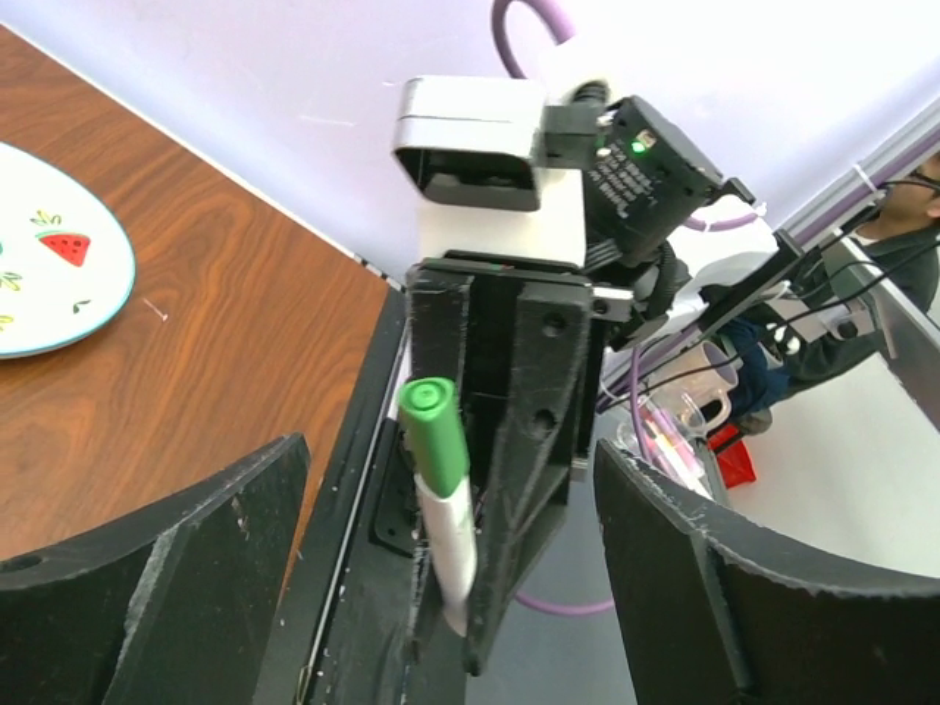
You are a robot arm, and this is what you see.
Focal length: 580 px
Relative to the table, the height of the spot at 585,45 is 14.0 in.
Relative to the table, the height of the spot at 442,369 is 10.1 in.
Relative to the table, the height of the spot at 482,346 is 10.5 in.
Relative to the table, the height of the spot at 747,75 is 16.1 in.
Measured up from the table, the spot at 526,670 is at 0.0 in.
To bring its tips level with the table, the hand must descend 10.7 in.
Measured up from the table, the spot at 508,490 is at 10.0 in.
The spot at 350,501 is 0.0 in above the table.
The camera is 14.5 in above the table.
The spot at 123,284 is 0.7 in above the table.
